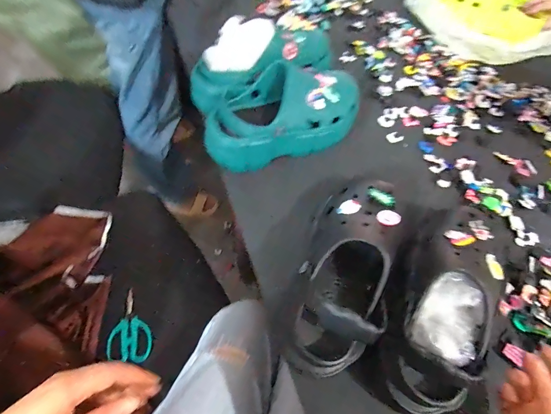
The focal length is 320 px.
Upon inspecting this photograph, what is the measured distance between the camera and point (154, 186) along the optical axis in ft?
3.91

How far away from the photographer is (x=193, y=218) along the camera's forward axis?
1.30 metres

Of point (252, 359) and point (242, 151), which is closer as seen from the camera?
point (242, 151)

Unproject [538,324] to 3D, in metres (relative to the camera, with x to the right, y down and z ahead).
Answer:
(0.347, 0.155, 0.405)

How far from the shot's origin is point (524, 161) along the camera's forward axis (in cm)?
55.6

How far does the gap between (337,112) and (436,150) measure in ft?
0.69

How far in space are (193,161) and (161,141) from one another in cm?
15.3

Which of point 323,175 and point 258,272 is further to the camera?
point 323,175

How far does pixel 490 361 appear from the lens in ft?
1.28

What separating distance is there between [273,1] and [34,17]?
0.85 m

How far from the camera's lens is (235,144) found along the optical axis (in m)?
0.49

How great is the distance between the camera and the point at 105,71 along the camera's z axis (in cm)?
121.3

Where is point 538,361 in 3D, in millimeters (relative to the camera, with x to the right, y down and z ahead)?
(264, 154, 308)

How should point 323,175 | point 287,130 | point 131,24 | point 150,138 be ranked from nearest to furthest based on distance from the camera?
point 287,130
point 323,175
point 131,24
point 150,138

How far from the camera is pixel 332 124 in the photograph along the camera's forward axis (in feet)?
1.67

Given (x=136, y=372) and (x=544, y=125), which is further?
(x=544, y=125)

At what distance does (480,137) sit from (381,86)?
214mm

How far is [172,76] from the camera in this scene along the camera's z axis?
961 mm

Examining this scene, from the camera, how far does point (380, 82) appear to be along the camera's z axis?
65.7 centimetres

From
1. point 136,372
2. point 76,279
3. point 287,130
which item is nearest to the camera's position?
point 136,372

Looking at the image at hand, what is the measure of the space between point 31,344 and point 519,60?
1175 millimetres

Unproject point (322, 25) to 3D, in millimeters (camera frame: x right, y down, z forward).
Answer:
(110, -413, 728)

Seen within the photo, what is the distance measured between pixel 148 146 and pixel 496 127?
0.97 meters
